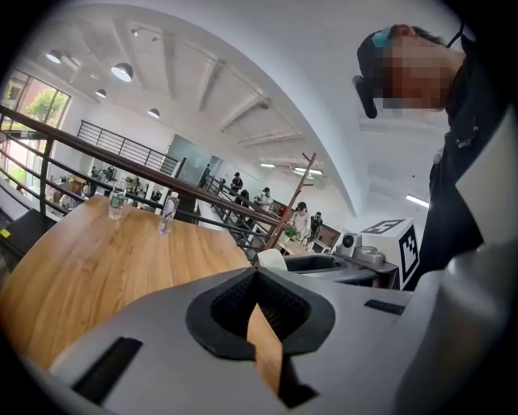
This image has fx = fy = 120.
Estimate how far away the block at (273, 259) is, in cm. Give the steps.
Actual span ~ 2.6 cm
Opposite edges: (258, 259), (284, 259)
Span in pixels = 284 - 258 = 26 px
Distance from the camera = focal length * actual span / span in pixels = 120 * 2.6 / 26 = 12.0 cm
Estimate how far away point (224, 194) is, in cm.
362.1
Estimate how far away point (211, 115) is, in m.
4.275
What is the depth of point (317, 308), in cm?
4.7
